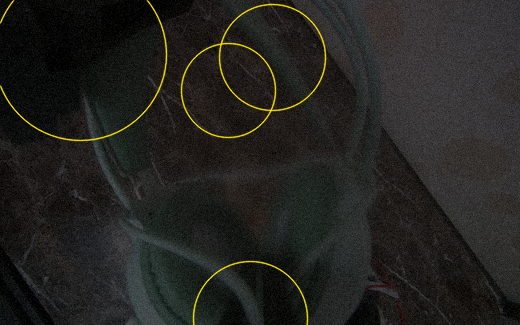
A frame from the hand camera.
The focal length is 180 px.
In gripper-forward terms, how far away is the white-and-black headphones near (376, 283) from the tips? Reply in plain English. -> In the pointing direction, the distance still to close between the jaws and the white-and-black headphones near (376, 283) is 11.1 cm.
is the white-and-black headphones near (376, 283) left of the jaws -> No.
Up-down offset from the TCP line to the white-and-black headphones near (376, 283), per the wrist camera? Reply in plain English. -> In the wrist camera image, the vertical offset of the white-and-black headphones near (376, 283) from the gripper's pointing line is 20.4 cm down.
